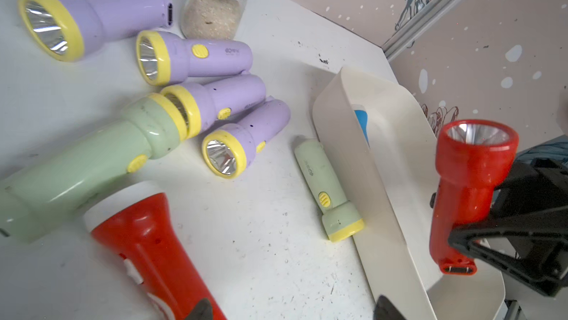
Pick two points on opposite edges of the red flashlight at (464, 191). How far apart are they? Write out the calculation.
Physical size ≈ 12.4 cm
Edge pixels: (444, 273), (483, 120)
Size in the image = sqrt((483 - 444)^2 + (273 - 120)^2) = 158 px
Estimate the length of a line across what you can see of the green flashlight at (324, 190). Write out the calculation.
Physical size ≈ 11.9 cm
Edge pixels: (299, 144), (350, 236)
Size in the image = sqrt((350 - 299)^2 + (236 - 144)^2) = 105 px
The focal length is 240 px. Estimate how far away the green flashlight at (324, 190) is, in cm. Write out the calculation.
Distance from the camera = focal length * physical size / size in the image = 240 * 11.9 / 105 = 27.2 cm
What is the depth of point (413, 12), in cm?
70.3
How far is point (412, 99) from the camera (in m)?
0.482
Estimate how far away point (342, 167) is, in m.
0.328
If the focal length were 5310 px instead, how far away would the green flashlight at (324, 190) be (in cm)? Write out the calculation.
Distance from the camera = focal length * physical size / size in the image = 5310 * 11.9 / 105 = 601.8 cm
